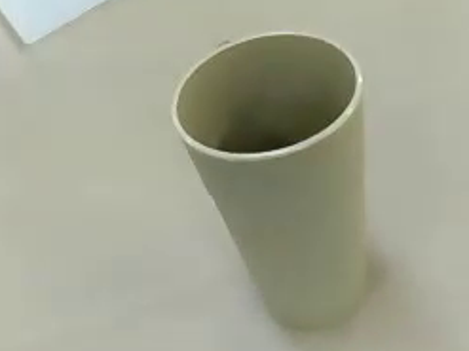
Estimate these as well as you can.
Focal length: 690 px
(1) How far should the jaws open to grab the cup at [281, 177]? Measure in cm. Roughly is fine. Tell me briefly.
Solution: The real-world width of the cup at [281, 177] is close to 8 cm.
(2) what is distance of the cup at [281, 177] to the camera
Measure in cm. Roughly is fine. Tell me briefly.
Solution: Looking through the camera, the cup at [281, 177] is about 30 cm away.
